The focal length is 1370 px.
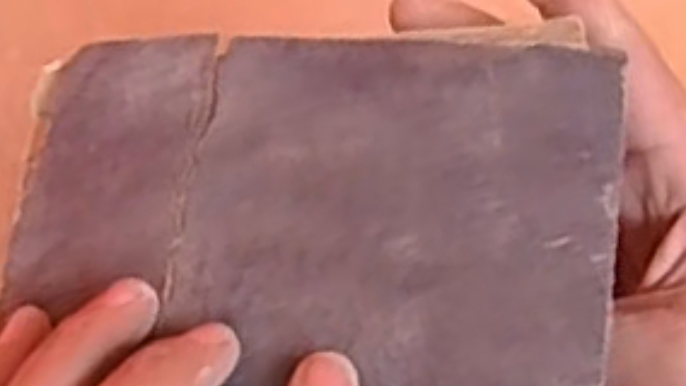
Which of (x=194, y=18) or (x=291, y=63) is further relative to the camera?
(x=194, y=18)

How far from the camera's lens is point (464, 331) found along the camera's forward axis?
29.4 cm

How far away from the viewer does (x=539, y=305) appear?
0.29 metres

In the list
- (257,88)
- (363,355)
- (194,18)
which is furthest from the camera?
(194,18)

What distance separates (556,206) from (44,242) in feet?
0.39

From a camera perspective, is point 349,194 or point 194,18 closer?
point 349,194

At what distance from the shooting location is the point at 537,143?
12.15 inches

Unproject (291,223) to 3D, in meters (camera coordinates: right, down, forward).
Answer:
(-0.012, 0.007, 0.312)

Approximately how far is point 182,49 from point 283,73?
0.093 ft

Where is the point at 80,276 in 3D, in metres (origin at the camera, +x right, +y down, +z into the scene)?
(-0.060, 0.019, 0.317)

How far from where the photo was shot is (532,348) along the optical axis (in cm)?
29.0

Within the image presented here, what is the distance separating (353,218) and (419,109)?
0.03 m

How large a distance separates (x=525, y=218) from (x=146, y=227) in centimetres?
8.8

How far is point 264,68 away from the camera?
1.089 feet

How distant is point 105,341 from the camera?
0.29 meters

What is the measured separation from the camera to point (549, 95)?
1.027 feet

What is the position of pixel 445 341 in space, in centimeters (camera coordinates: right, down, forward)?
(2.2, 3.2, 29.4)

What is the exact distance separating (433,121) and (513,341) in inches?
2.23

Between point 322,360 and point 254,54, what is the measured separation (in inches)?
3.34

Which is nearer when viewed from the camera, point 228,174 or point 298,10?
point 228,174

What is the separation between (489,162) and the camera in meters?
0.31

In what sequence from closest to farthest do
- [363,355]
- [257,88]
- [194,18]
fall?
[363,355]
[257,88]
[194,18]

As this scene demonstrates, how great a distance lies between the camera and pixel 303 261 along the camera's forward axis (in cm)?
30.6
